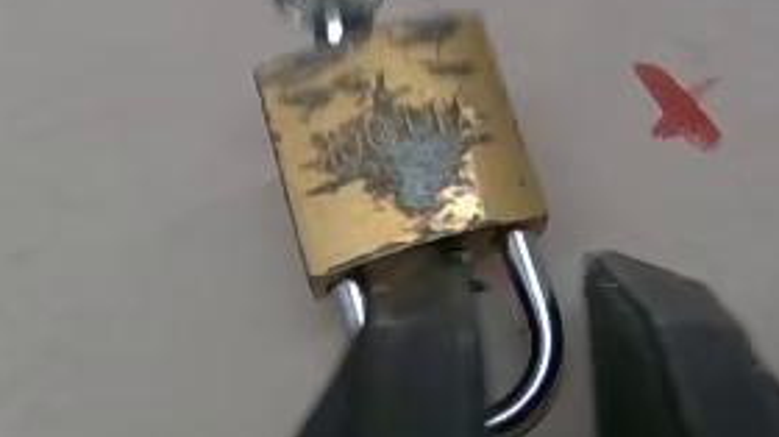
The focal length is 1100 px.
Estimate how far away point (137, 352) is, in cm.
11.7
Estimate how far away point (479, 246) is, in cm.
11.2
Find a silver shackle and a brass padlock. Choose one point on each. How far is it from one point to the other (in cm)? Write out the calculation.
Silver shackle: pixel (532, 366), depth ≈ 10.6 cm
Brass padlock: pixel (399, 148), depth ≈ 11.4 cm
Offset in the image plane ≈ 2.5 cm
Depth offset = 11.4 − 10.6 = 0.8 cm
Total distance = √(offset in the image plane² + depth offset²) = √(2.5² + 0.8²) = 2.6 cm
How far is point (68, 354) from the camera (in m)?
0.118
